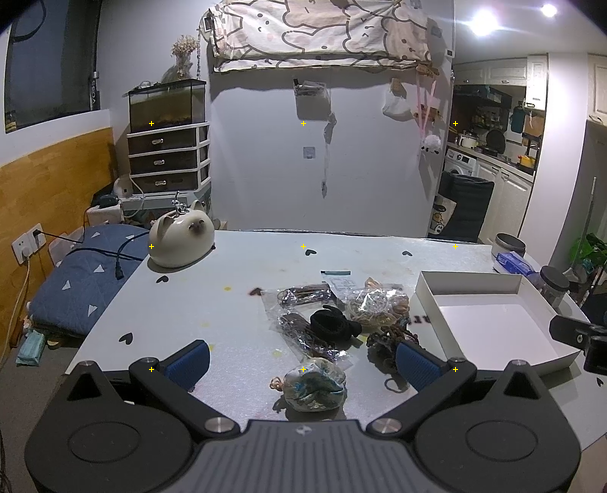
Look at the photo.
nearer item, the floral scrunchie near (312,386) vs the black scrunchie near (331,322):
the floral scrunchie
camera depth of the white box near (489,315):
51.0 centimetres
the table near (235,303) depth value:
52.5 centimetres
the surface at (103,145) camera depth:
104.2 centimetres
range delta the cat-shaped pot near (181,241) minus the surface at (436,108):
-47.7 centimetres
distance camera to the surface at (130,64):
89.4 centimetres
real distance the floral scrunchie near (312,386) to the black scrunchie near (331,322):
14.5 centimetres
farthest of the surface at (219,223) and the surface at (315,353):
the surface at (219,223)
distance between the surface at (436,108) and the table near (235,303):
127.1 centimetres
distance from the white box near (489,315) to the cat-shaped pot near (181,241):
69.7 centimetres
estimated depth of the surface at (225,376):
38.6 centimetres
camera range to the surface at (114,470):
3.7 centimetres
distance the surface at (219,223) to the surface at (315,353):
113.2 centimetres
